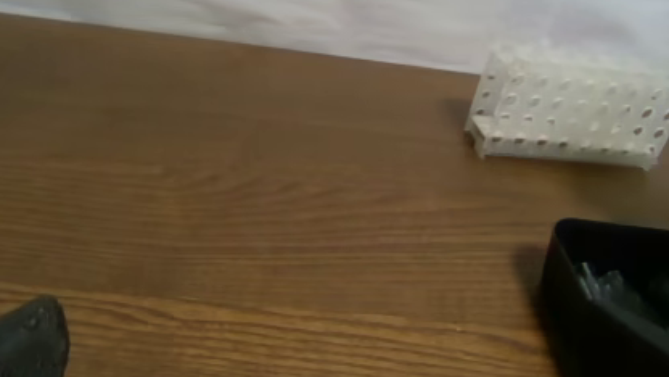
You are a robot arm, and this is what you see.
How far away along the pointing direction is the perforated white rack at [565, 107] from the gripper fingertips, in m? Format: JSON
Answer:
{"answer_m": 0.369}
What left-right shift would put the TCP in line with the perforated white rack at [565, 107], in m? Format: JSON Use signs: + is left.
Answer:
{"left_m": -0.197}
